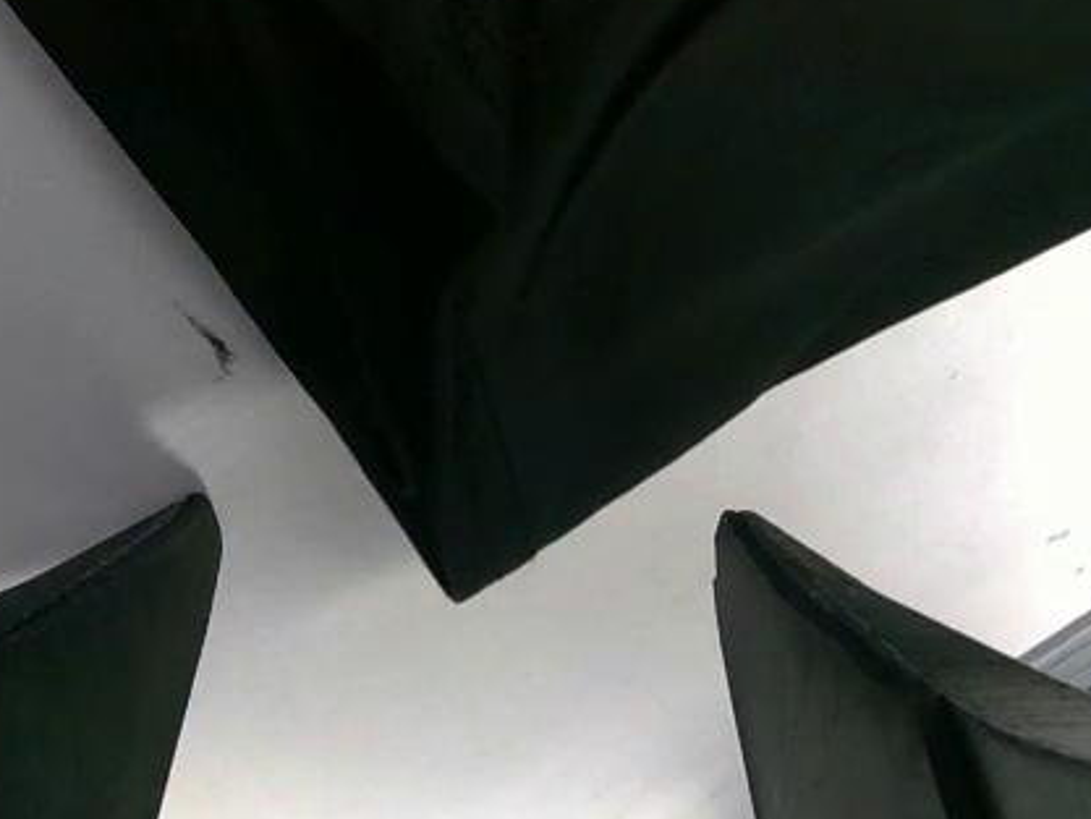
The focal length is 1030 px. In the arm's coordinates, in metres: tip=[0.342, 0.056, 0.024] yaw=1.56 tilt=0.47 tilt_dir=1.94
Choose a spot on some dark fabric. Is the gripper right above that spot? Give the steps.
Dark fabric: at (571, 100)
Where the gripper would land: (441, 495)
Gap right in the picture ≈ 0.019 m
Gap up in the picture ≈ 0.058 m
Picture right, in the arm's axes = (cos(yaw), sin(yaw)) = (cos(1.56), sin(1.56)) = (0.011, 1.000)
Picture up, in the arm's axes = (-sin(yaw), cos(yaw)) = (-1.000, 0.011)
Move = gap right · picture right + gap up · picture up = 0.019 · (0.011, 1.000) + 0.058 · (-1.000, 0.011) = (-0.058, 0.020) m
New position = tip + move = (0.342, 0.056) + (-0.058, 0.020) = (0.284, 0.076) m
Length of the move = √((-0.058)² + 0.020²) = 0.061 m
Lined up (within 0.02 m)? 0.061 ≥ 0.02, so no
